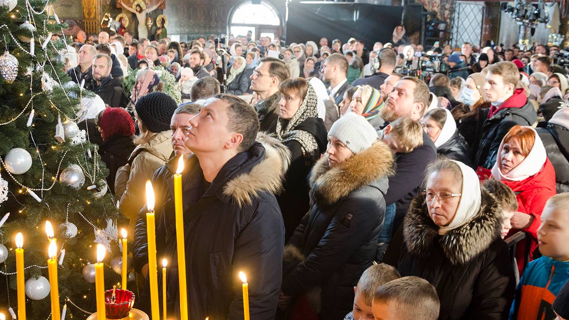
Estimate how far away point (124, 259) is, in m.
1.498
